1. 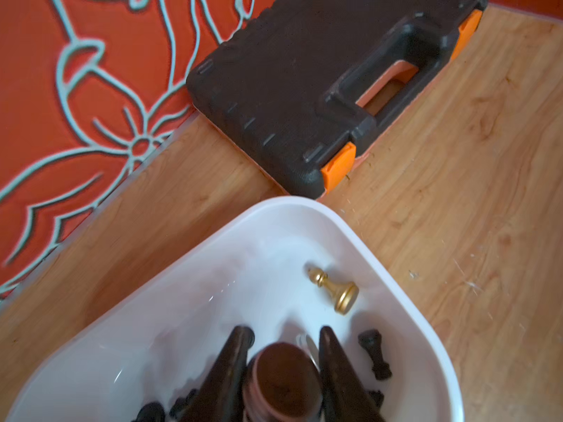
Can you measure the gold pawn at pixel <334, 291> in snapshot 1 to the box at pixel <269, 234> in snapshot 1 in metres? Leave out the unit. 0.06
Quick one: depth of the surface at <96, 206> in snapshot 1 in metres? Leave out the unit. 0.30
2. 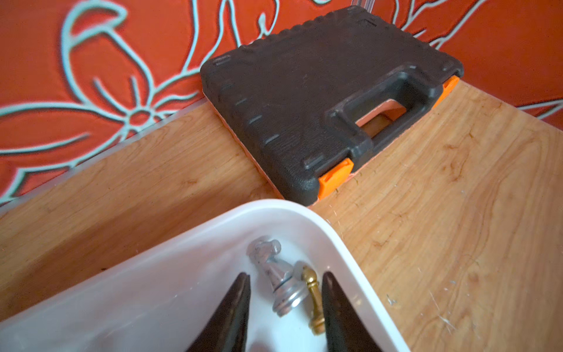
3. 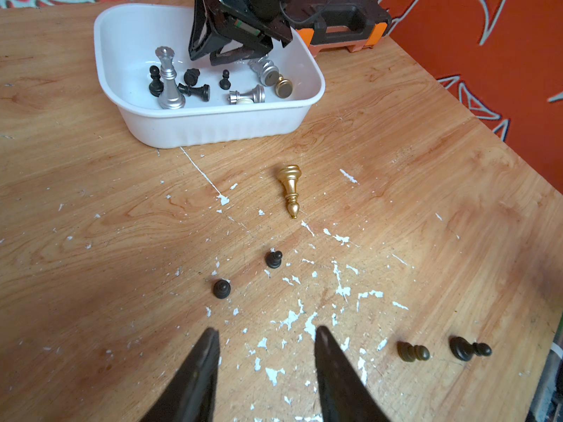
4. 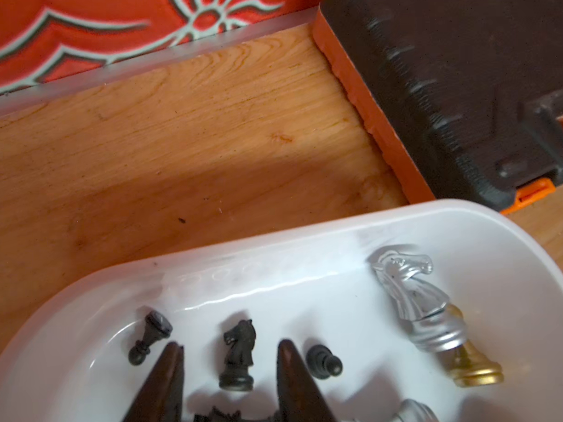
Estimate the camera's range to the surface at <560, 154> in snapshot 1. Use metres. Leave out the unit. 0.21
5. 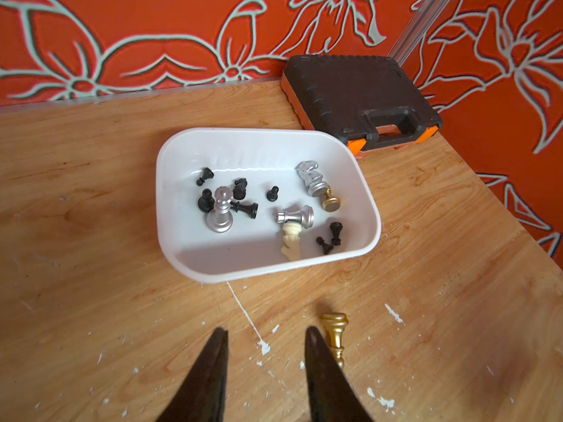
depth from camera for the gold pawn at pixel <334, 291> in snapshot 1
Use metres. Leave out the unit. 0.18
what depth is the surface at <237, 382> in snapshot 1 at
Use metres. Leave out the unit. 0.08
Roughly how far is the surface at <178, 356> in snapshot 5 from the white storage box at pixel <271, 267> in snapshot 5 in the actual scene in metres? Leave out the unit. 0.12
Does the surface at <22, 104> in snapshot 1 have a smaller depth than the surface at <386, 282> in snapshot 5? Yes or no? yes
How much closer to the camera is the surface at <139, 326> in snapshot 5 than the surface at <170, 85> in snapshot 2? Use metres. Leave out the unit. 0.04
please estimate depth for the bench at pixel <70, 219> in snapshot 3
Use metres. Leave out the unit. 0.20
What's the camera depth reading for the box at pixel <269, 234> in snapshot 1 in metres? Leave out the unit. 0.19
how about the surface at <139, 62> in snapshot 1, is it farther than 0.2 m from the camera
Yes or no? yes
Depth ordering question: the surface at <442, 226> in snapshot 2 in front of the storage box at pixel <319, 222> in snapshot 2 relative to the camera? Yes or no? no
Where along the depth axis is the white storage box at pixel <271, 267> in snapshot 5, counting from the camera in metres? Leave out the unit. 0.22
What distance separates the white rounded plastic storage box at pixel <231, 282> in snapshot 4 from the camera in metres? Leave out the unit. 0.17
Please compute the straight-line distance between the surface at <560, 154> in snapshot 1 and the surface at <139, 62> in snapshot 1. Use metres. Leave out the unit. 0.42
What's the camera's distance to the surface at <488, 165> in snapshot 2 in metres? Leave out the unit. 0.23
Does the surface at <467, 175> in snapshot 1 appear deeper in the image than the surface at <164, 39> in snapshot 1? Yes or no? no
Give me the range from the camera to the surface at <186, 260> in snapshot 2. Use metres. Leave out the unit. 0.13
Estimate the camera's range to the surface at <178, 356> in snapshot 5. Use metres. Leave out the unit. 0.22
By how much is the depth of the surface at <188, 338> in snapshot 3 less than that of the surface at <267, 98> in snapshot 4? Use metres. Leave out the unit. 0.04
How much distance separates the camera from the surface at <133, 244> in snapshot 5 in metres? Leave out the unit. 0.25
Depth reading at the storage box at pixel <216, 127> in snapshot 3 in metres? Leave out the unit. 0.25
